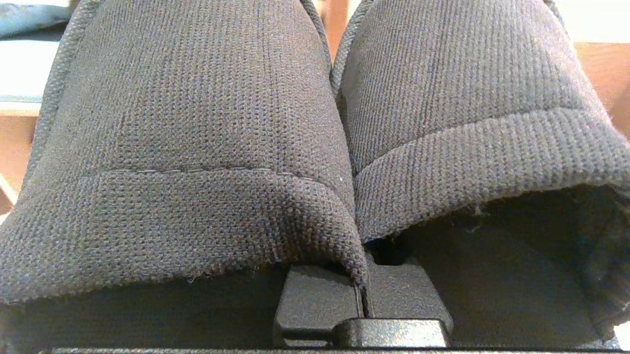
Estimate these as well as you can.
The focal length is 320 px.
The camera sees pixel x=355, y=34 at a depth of 14.9 cm.
